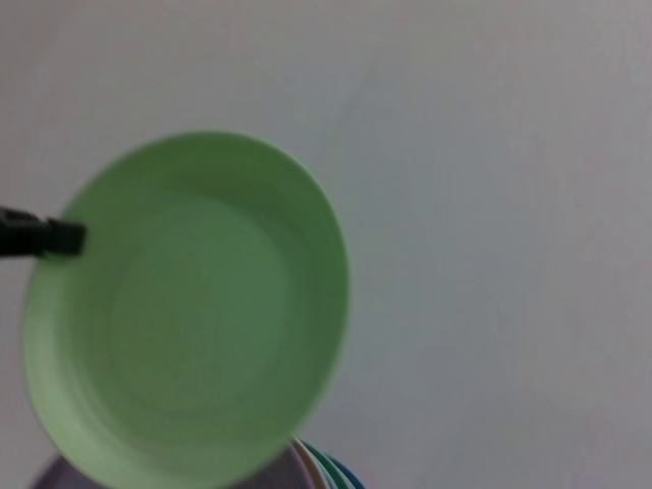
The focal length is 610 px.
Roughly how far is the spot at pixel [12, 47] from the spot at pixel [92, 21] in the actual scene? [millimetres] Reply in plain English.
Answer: Looks like 92 millimetres.
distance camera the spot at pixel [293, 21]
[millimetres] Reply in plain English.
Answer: 686 millimetres.
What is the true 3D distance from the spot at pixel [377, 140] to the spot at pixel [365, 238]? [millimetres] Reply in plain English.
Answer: The distance is about 111 millimetres.
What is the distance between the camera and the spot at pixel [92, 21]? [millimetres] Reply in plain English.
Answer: About 674 millimetres.
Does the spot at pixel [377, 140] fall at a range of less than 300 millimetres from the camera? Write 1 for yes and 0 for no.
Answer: 0
